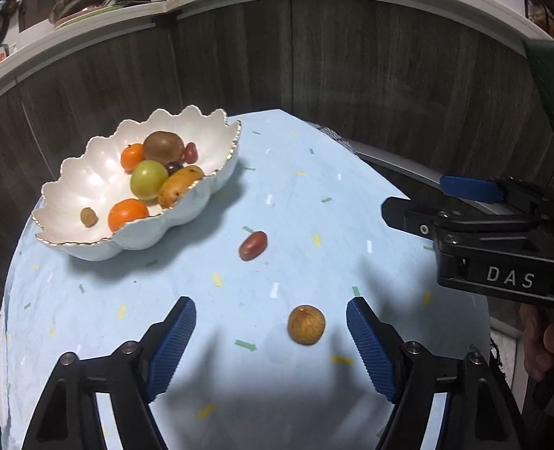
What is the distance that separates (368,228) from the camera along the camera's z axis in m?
0.225

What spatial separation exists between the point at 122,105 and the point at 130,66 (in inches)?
4.41

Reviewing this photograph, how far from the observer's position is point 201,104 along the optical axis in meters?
0.604

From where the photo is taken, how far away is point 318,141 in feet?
1.139

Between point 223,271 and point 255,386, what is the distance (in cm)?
10.0

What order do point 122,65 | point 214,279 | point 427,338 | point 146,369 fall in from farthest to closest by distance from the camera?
point 122,65
point 214,279
point 427,338
point 146,369

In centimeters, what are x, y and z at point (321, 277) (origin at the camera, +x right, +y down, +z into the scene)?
(3.6, 4.3, 19.0)

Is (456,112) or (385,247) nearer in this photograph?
(385,247)

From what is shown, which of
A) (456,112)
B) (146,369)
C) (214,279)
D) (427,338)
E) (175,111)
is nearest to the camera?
(146,369)

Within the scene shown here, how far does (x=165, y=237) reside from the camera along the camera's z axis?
0.228m

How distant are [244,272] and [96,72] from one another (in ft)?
1.942

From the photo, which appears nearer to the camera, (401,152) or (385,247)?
(385,247)

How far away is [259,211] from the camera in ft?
0.820

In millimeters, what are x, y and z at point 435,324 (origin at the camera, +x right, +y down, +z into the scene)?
(129, 78, 149)

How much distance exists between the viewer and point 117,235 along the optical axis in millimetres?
148

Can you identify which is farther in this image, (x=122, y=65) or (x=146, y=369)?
(x=122, y=65)

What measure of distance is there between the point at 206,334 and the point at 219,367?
0.028 m

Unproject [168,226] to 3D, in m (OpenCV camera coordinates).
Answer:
(-0.095, 0.000, 0.193)

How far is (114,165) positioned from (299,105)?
384 millimetres

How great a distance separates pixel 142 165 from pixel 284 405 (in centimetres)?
26.8

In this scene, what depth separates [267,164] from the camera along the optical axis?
313mm

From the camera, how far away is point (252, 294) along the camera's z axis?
182 mm

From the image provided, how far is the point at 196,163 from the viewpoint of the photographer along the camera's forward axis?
12.35 inches
